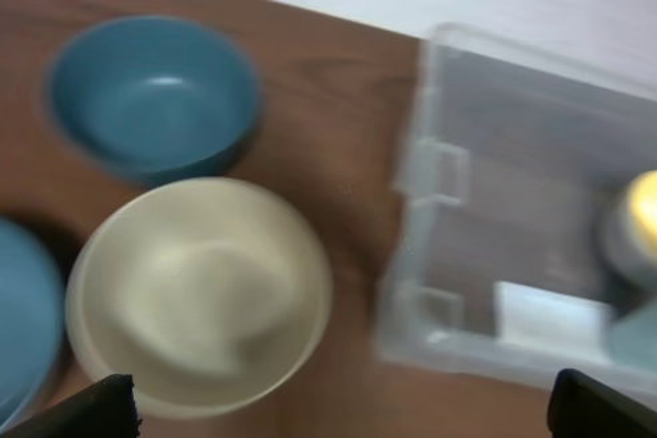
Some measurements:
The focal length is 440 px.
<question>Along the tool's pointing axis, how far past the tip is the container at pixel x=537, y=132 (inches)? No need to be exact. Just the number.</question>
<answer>15</answer>
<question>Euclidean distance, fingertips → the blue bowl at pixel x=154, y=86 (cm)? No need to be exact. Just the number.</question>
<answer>43</answer>
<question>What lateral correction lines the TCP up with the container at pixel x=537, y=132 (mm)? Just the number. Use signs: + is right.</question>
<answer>209</answer>
